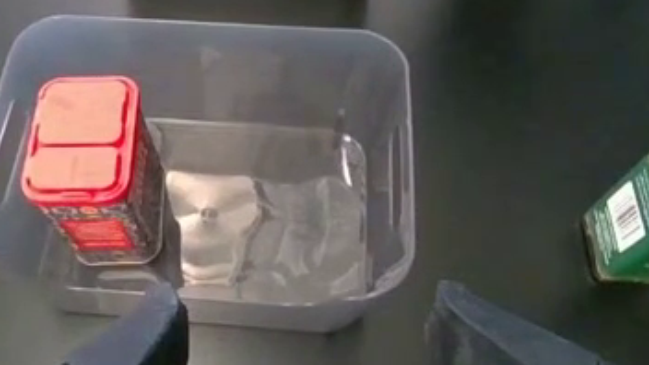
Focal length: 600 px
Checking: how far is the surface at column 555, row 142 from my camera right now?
15.1 inches
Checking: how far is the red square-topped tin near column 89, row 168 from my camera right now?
9.8 inches
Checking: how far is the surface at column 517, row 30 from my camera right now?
16.8 inches
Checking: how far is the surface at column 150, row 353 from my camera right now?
2.9 inches
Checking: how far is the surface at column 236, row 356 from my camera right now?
11.9 inches
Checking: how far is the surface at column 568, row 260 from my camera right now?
13.6 inches
